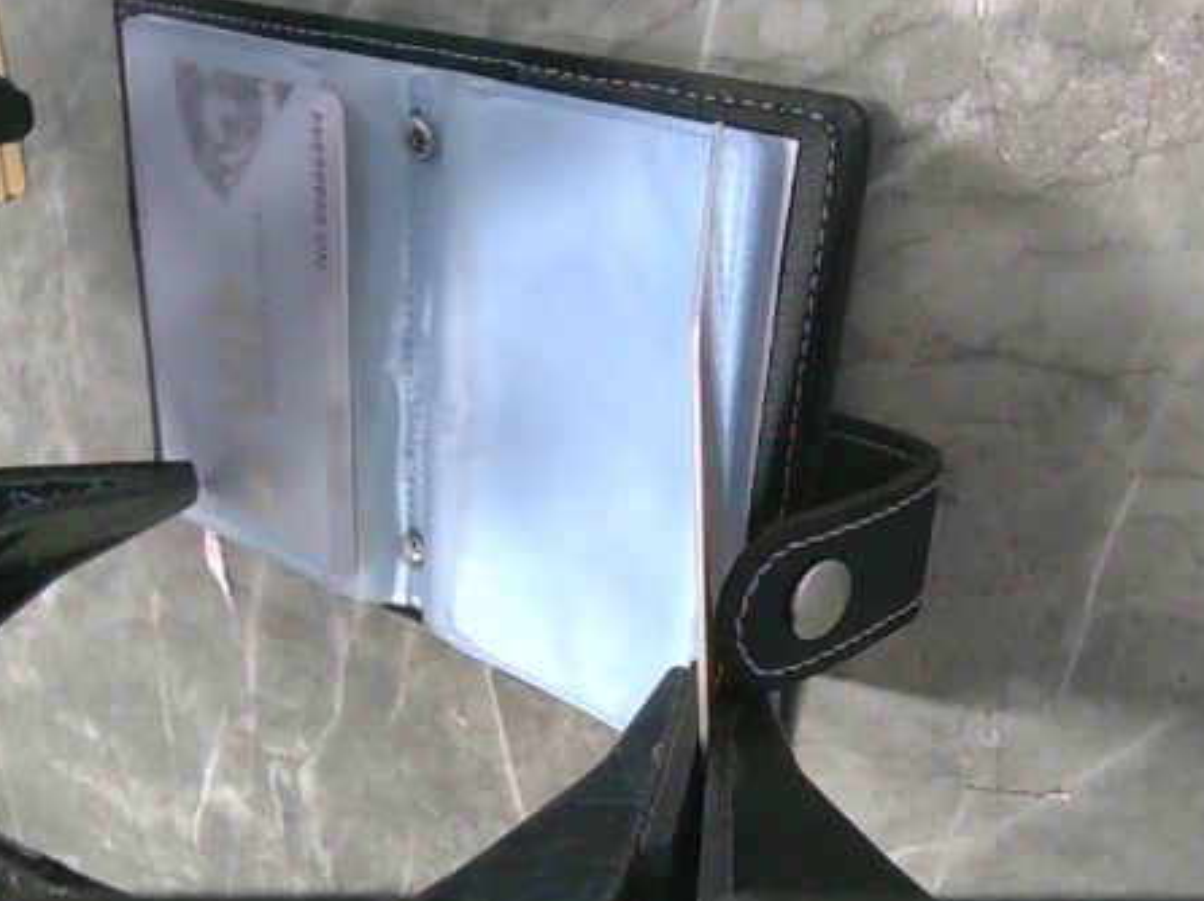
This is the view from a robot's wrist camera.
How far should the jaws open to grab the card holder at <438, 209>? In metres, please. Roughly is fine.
0.10

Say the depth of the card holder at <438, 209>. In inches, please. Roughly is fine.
7

